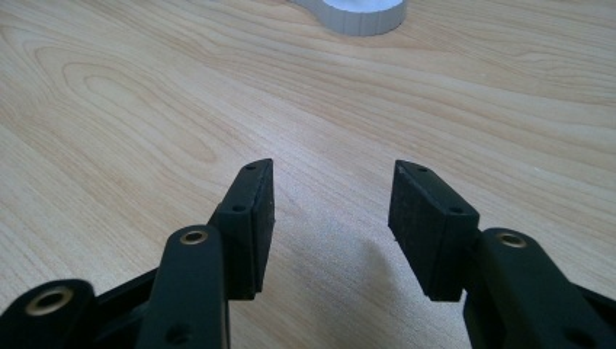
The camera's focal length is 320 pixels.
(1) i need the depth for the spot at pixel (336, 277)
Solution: It's about 0.112 meters away.
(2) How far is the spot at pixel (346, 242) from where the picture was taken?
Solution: The depth is 0.119 meters.
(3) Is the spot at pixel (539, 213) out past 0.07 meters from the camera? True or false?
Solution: true
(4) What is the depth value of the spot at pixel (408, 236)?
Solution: Maybe 0.088 meters.
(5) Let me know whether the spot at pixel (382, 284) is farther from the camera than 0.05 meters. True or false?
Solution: true
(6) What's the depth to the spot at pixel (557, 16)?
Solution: It's 0.199 meters away.
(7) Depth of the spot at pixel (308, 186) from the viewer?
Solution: It's 0.133 meters away.
